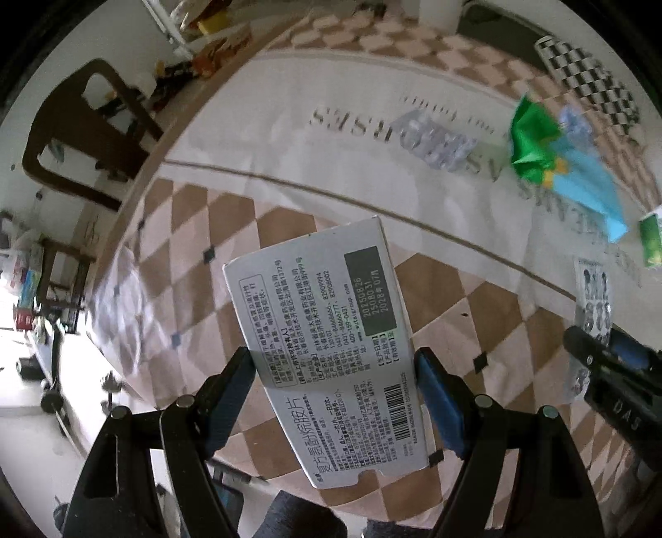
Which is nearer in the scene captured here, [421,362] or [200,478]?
[200,478]

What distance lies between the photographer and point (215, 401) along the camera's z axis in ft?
0.24

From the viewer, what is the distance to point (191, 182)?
0.22m

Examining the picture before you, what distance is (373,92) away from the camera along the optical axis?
21.8 centimetres

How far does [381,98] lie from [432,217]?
0.15 m

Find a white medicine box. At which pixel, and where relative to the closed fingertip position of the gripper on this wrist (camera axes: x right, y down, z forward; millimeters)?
(327, 352), offset (-2, -6, -30)

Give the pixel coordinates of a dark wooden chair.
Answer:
[86,136]

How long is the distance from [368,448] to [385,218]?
6.19 inches

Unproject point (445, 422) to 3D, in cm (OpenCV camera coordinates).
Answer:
(4.0, 5.0, 7.3)

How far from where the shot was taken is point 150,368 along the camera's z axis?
0.614 ft

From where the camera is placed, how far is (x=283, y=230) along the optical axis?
19.6 centimetres

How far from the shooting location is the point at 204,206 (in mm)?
211

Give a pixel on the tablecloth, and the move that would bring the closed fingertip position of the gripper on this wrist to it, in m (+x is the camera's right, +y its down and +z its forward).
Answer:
(231, 231), offset (-0.086, -0.077, 0.071)

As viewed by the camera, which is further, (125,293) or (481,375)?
(125,293)

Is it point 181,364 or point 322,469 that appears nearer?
point 322,469

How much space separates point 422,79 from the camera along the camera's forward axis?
21.8 cm

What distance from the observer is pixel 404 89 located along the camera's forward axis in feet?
0.71

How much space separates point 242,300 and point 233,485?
1.23 metres

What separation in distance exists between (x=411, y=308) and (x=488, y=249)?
0.08 meters

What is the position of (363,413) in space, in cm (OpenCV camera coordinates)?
(1.4, 6.0, 10.3)
